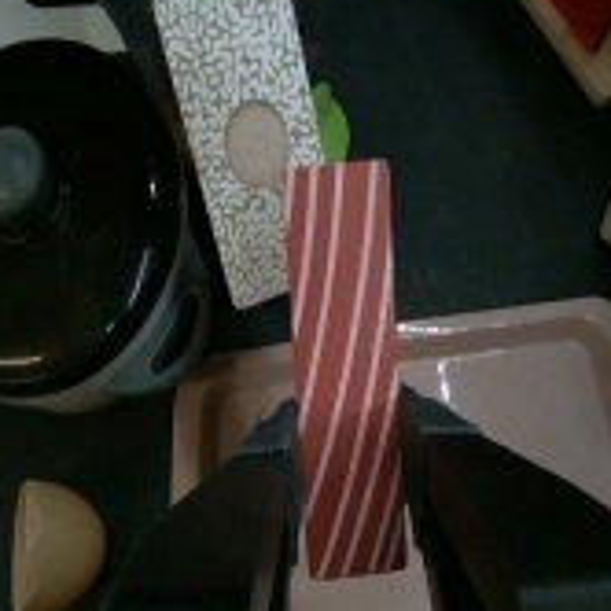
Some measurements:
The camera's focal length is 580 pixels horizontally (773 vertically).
quick check: the surface at (351, 598) or the surface at (391, 145) closer to cam?
surface at (351, 598)
dist the surface at (410, 266) to the pink tray seen at (605, 439), in meters? Leave out the unit.
0.106
I want to know how far the surface at (391, 145) is from the surface at (487, 185). Answer in meters. Leave out the unit.
0.050
What depth would a depth sensor at the camera report for the pink tray seen at (605, 439), in meters? Leave out the unit.
0.252
does the surface at (351, 594) exceed 0.1 m in distance from the camera
Reply YES or NO.
YES.
How far is the surface at (93, 461) from where the picture was taken, in meters? Leave out the unit.
0.261
